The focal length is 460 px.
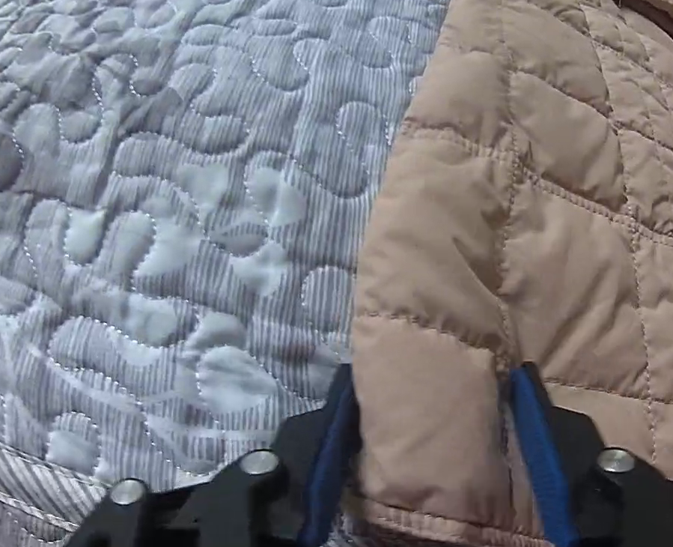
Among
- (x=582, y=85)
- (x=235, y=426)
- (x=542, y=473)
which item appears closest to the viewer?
(x=542, y=473)

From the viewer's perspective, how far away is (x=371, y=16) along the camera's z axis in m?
0.189

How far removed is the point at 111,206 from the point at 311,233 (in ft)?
0.219

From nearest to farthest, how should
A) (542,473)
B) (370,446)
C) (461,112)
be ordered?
(542,473)
(370,446)
(461,112)

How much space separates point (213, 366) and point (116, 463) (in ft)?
0.133

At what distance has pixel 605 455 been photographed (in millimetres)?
67

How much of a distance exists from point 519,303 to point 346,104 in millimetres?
95

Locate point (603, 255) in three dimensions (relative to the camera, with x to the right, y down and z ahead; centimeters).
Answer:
(8.6, -0.5, 13.2)

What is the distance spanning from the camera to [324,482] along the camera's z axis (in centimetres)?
7.7

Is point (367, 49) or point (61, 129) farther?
point (367, 49)

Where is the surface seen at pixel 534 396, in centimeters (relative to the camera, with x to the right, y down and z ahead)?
(4.2, 2.7, 9.1)

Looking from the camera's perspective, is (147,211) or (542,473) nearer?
(542,473)

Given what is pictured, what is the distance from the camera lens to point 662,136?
165mm

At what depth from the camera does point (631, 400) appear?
11.6 cm

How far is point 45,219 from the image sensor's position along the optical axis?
13.0cm

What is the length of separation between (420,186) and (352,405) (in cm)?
6.3

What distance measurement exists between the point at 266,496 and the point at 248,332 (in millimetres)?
61

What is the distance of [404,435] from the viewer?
9.4cm

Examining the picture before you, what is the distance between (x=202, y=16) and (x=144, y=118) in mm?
63

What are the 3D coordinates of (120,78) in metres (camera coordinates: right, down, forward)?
(-0.088, -0.073, 0.154)

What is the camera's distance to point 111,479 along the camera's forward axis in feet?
0.347

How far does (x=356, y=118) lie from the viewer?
0.526ft

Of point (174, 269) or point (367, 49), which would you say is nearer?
point (174, 269)
